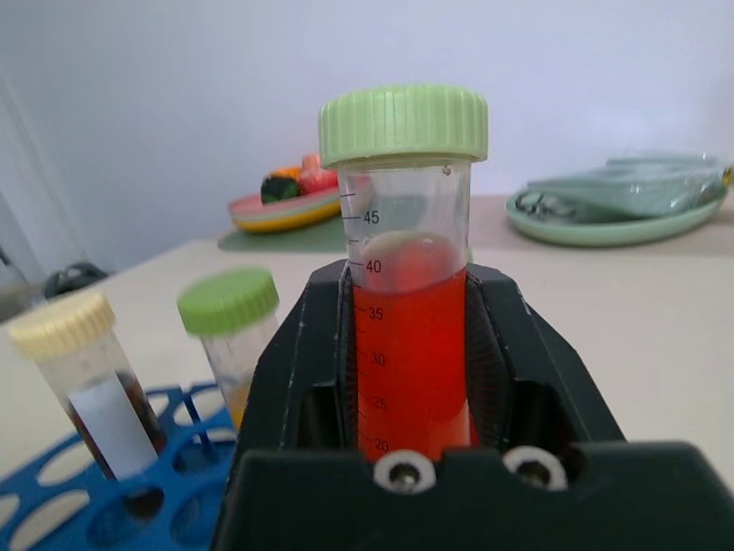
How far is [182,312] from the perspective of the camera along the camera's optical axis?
0.491 feet

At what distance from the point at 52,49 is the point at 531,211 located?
3.383ft

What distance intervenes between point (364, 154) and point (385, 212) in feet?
0.04

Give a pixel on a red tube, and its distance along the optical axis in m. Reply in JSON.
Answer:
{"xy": [412, 343], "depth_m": 0.087}

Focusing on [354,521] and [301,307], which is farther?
[301,307]

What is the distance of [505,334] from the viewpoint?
71 mm

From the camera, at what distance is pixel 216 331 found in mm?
147

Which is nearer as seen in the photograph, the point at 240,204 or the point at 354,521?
the point at 354,521

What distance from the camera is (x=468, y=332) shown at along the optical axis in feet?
0.29

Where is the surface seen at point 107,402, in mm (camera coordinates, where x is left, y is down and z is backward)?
(100, 50, -177)

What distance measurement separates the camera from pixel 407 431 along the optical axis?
0.312 ft

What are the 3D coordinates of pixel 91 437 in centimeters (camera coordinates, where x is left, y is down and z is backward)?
(10.5, 6.3, -17.4)

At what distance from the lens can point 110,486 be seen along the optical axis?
18.0 cm

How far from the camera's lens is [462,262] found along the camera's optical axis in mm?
88

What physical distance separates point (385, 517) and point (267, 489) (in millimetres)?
15

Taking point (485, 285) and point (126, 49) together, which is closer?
point (485, 285)

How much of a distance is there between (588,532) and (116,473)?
18.9cm

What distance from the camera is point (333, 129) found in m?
0.08
